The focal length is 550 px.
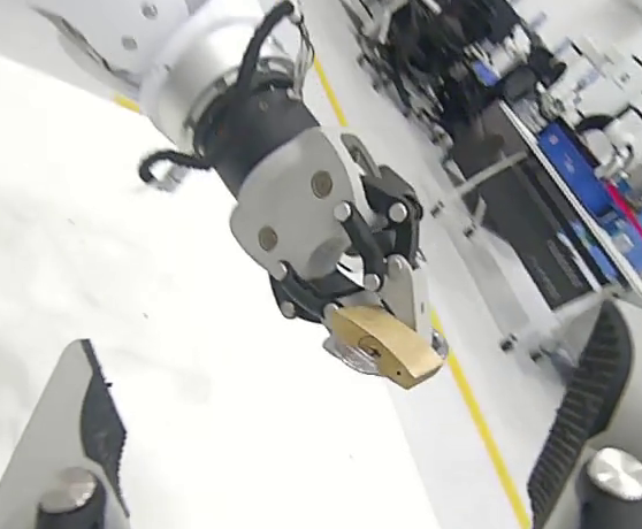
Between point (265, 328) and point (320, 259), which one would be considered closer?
point (320, 259)

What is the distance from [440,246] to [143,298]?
2.935 metres

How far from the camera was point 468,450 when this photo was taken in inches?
80.44

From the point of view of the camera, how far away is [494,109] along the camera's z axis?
3.983m

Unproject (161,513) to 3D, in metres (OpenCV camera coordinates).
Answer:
(-0.106, 0.169, 0.356)

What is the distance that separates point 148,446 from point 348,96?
3.760 m

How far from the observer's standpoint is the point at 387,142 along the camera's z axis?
3826 millimetres

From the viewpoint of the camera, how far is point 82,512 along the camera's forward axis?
0.247 ft

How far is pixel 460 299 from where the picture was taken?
2967 mm

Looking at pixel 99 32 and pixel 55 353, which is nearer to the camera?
pixel 99 32

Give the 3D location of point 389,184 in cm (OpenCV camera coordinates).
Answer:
(3.3, -3.5, 25.1)

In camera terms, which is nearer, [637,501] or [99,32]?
[637,501]

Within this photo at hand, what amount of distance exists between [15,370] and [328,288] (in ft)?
0.792

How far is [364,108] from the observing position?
3962 millimetres

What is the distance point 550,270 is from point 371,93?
2024 mm

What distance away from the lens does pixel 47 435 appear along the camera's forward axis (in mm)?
92

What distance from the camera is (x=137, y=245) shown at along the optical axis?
51.9cm
